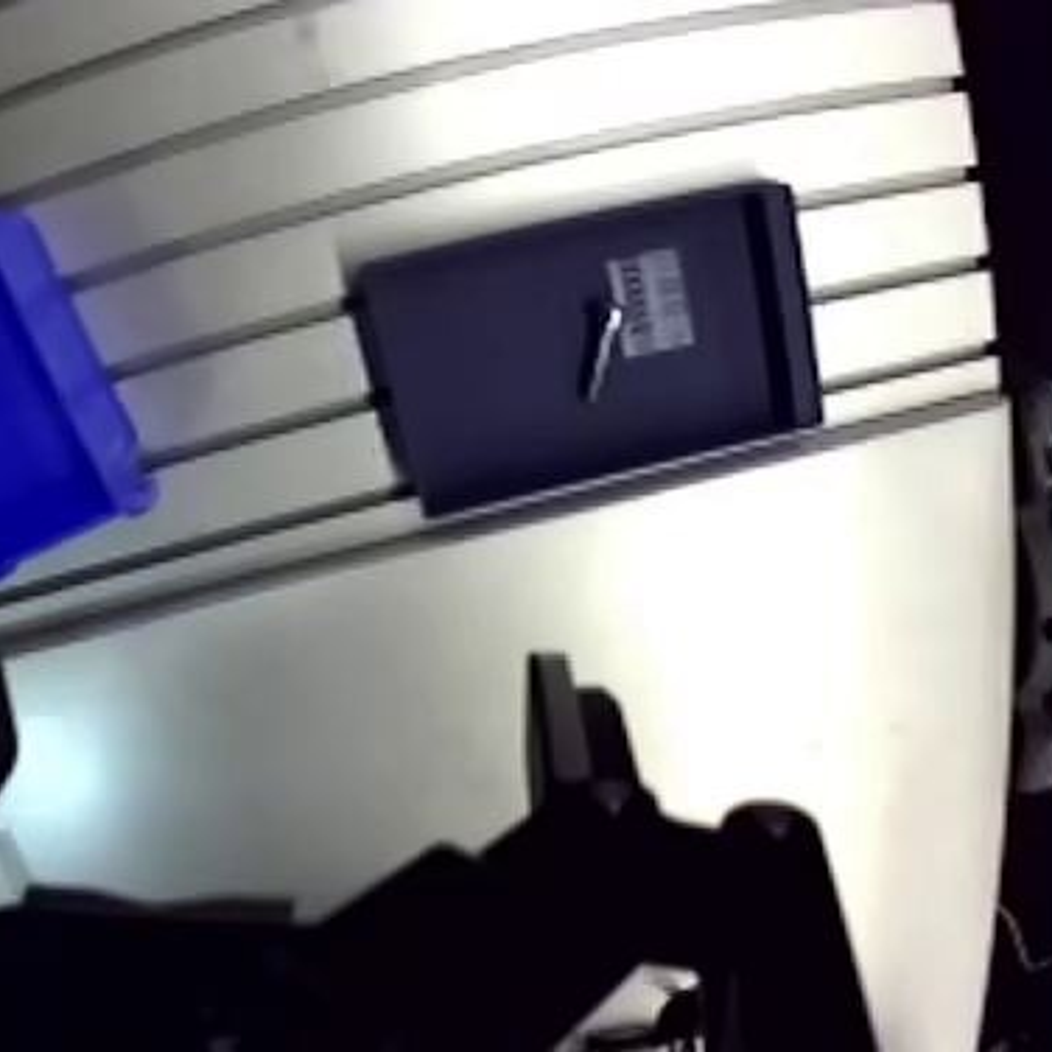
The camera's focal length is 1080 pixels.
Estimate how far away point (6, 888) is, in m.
0.623
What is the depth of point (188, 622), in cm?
55.9
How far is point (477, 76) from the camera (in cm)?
47.1
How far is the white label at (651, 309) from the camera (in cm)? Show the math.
True size ≈ 5.0 cm
Opposite edges: (640, 252), (660, 351)
Size in the image = sqrt((660 - 640)^2 + (351 - 252)^2) = 101 px
Distance from the camera = focal length * true size / size in the image = 1080 * 5.0 / 101 = 53.5 cm
